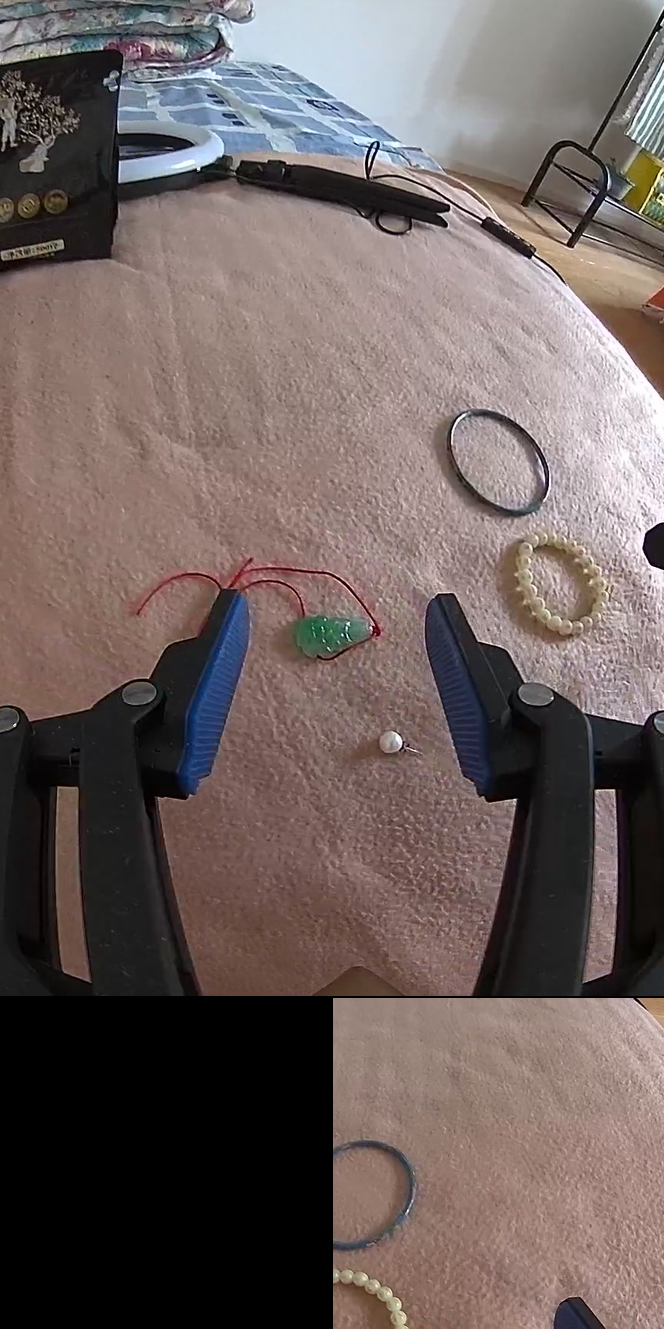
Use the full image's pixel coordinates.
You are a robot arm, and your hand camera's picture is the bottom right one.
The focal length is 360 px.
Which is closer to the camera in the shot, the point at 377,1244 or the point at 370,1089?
the point at 377,1244

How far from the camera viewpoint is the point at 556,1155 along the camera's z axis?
0.721ft

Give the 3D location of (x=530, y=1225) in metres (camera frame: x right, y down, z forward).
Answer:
(0.018, 0.033, 0.193)

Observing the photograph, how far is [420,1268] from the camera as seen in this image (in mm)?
175

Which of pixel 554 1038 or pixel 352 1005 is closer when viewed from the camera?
pixel 554 1038

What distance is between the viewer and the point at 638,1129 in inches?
9.32

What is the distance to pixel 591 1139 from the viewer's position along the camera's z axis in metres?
0.23

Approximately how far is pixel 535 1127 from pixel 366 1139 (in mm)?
108

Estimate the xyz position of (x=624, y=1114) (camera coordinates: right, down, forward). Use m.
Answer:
(0.089, -0.035, 0.243)

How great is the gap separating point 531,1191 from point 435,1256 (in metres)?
0.07

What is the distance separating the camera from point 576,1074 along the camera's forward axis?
261 mm

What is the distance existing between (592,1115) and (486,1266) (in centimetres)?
12.5

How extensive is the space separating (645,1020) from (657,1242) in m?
0.24

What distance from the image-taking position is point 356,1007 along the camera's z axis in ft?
1.03

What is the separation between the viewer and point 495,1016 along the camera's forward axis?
302 mm

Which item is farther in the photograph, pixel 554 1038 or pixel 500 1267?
pixel 554 1038

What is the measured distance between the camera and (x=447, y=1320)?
0.16m
